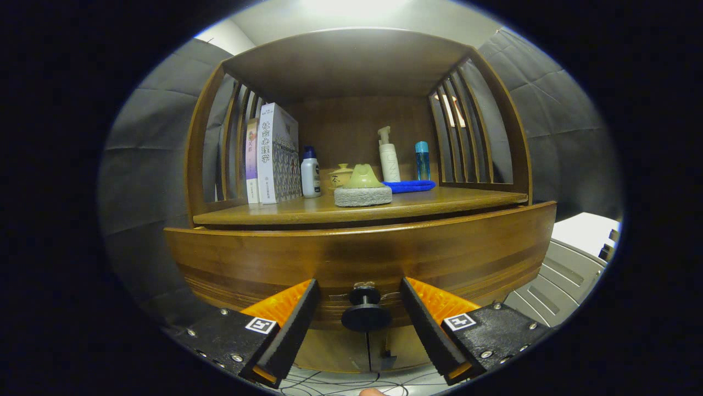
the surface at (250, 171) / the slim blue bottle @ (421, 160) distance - 42.2 centimetres
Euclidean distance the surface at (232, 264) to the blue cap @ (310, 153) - 32.4 centimetres
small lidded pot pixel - (340, 176)
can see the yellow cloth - Nope
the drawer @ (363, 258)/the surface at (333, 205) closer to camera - The drawer @ (363, 258)
